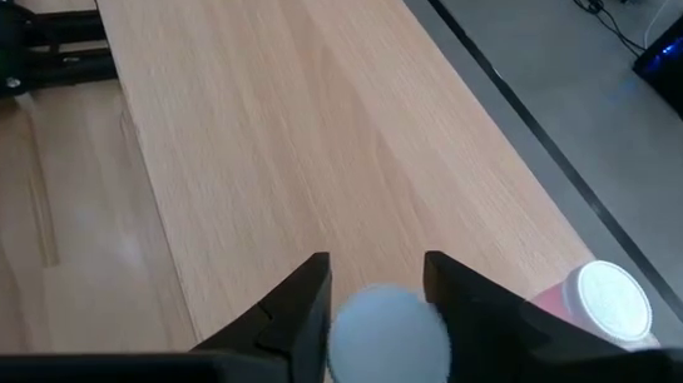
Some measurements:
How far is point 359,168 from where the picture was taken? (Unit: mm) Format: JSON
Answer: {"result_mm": 205}
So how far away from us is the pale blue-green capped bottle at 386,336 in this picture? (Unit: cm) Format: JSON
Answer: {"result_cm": 8.1}
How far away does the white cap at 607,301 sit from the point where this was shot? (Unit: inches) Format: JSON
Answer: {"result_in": 4.9}
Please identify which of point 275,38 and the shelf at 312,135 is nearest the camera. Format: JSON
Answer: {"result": "shelf at 312,135"}
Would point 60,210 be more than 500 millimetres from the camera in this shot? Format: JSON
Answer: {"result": false}
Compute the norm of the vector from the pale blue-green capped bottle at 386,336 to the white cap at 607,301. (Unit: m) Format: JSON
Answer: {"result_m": 0.084}
